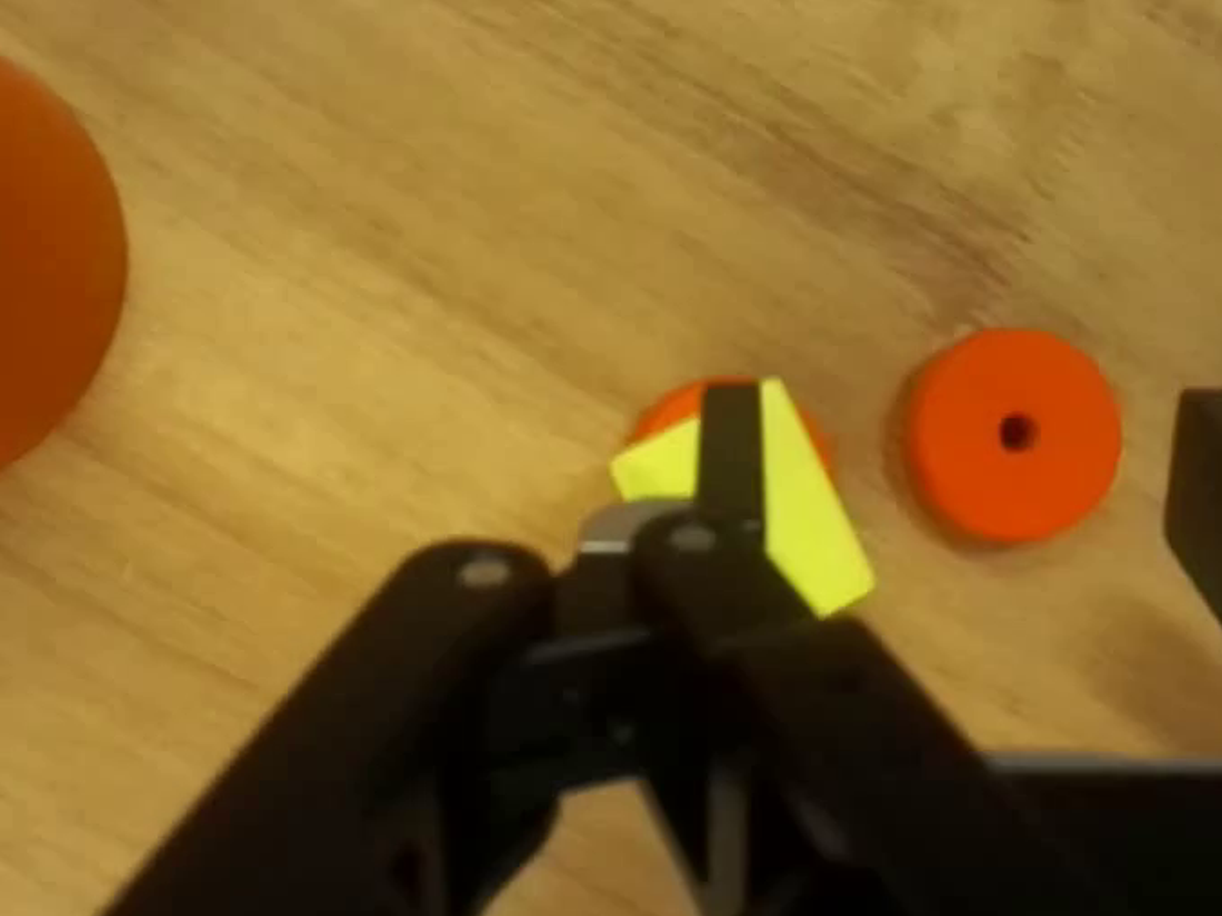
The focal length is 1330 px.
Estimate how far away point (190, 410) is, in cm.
21.3
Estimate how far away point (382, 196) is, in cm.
22.3
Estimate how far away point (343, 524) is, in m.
0.215
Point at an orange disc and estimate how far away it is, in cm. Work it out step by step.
Pixel: (1016, 426)
Edge pixels: (906, 436), (1121, 436)
Size in pixels = 1121 - 906 = 215 px
Physical size ≈ 4.0 cm
Depth = focal length · physical size / size in pixels = 1330 · 4.0 / 215 = 24.7 cm
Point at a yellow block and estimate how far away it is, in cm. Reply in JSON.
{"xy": [822, 549], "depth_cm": 19.3}
